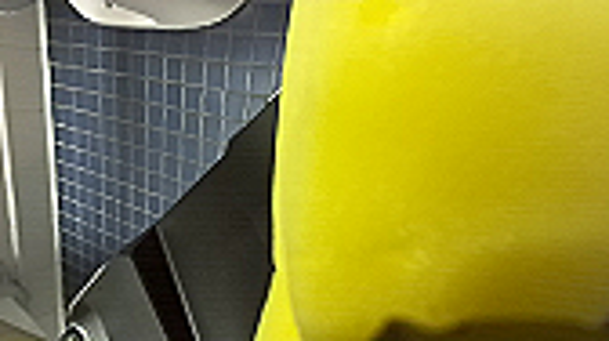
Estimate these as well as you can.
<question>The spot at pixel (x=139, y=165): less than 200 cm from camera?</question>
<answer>Yes</answer>
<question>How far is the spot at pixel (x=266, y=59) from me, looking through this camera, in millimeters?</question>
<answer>About 546 mm</answer>
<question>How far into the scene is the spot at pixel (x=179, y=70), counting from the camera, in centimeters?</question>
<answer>About 63.2 cm</answer>
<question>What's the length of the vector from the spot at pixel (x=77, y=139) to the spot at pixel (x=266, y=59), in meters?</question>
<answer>About 0.603 m</answer>
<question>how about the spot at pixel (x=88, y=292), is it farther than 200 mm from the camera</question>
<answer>Yes</answer>
